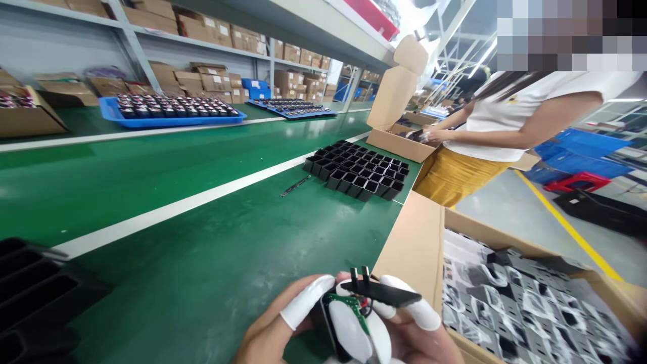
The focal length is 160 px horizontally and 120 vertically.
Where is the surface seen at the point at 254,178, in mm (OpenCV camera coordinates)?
(-174, -8, 418)

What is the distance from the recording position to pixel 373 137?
792 mm

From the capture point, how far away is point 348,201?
42.1cm

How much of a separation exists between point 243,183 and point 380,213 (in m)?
0.36

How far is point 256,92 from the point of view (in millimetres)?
2854

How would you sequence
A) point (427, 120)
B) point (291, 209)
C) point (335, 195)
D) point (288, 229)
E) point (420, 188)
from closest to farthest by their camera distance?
point (288, 229) < point (291, 209) < point (335, 195) < point (420, 188) < point (427, 120)

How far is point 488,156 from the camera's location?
642 millimetres

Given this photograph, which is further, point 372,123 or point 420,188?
point 420,188

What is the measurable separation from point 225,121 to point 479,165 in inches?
44.11

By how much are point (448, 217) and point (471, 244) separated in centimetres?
14.6

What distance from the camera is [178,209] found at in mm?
308

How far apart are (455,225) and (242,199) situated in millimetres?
745

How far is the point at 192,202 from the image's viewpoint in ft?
1.07

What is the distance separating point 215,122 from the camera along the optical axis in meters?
0.66

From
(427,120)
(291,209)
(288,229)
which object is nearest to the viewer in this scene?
(288,229)

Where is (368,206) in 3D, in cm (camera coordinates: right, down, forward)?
(12.7, 9.1, 41.7)

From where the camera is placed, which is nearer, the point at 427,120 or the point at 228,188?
the point at 228,188

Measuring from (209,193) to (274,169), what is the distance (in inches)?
7.22

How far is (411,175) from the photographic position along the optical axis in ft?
2.11

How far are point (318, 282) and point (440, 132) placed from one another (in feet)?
2.81

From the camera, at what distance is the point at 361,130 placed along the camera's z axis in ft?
6.19

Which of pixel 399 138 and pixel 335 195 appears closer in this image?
pixel 335 195

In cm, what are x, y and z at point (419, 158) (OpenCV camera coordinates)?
(45.6, -13.5, 73.1)
